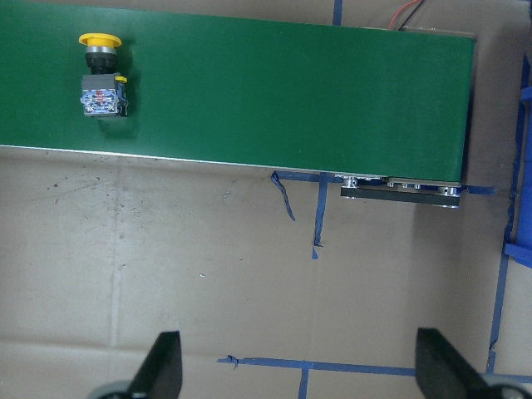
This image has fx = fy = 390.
### How far is it from the fingertips to the yellow cap at column 89, row 39?
It's 365 millimeters.

